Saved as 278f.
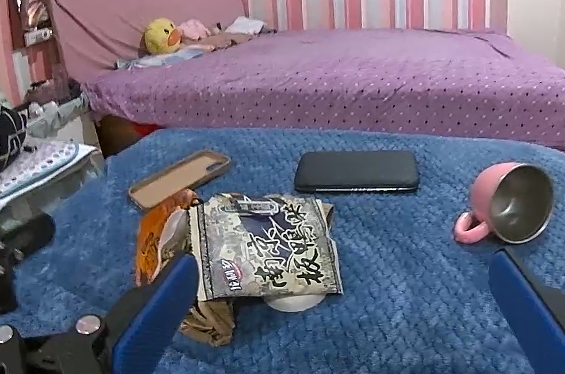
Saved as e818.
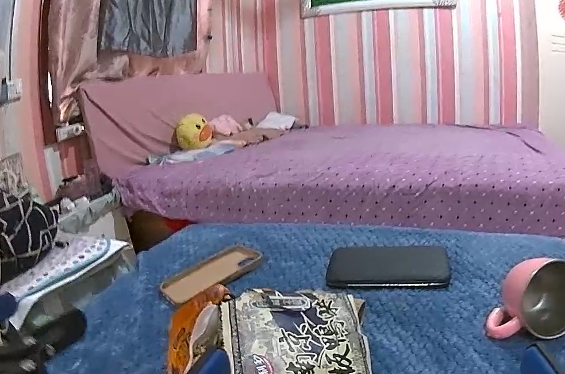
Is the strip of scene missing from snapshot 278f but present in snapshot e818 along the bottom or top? top
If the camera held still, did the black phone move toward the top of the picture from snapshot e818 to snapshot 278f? yes
